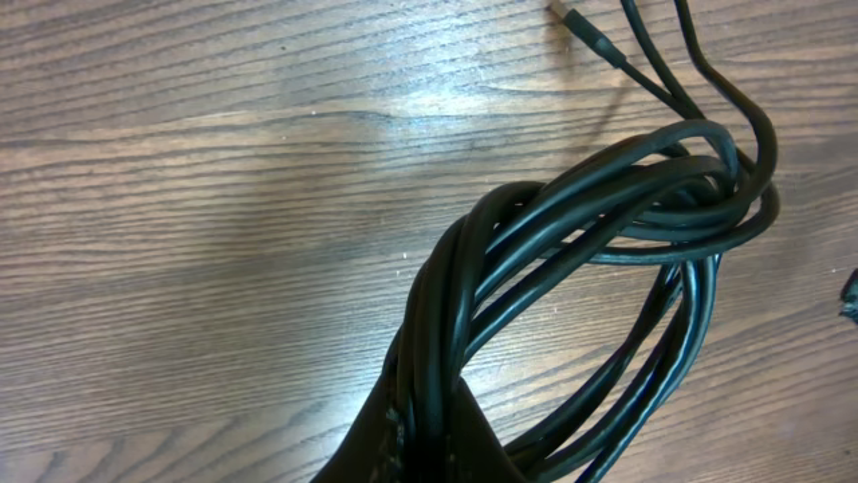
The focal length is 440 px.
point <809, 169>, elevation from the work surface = 0.0 inches
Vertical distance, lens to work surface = 9.2 inches
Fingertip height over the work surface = 5.9 inches
